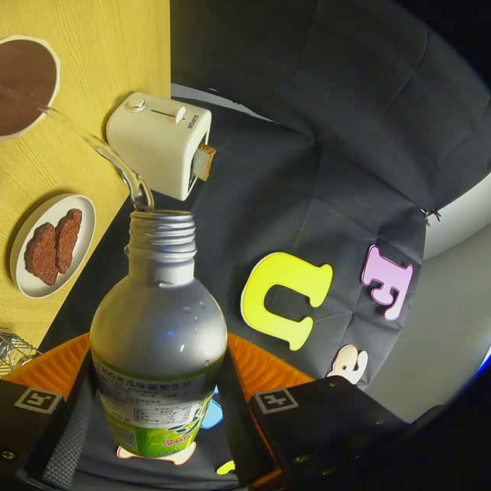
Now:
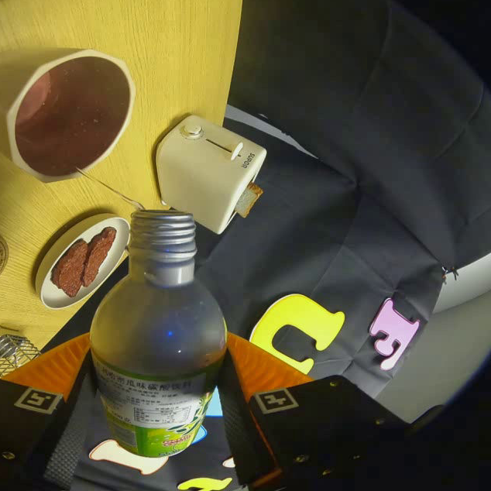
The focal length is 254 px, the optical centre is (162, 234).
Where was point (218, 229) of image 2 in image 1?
[181, 196]
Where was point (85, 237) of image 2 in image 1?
[51, 220]
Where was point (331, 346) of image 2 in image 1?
[326, 301]
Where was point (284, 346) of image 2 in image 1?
[278, 307]
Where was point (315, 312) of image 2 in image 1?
[301, 268]
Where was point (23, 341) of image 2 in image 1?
[14, 337]
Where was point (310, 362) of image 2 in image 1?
[308, 321]
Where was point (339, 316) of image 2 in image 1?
[326, 269]
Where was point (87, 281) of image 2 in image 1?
[63, 267]
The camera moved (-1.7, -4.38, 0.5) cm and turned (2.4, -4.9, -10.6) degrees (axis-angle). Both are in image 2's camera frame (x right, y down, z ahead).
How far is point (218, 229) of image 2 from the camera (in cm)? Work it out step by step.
Same point in image 1: (181, 196)
Lens distortion: too large to triangulate
Estimated depth: about 49.3 cm
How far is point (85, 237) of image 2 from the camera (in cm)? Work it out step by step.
Same point in image 1: (51, 220)
Lens distortion: too large to triangulate
Estimated depth: about 37.9 cm
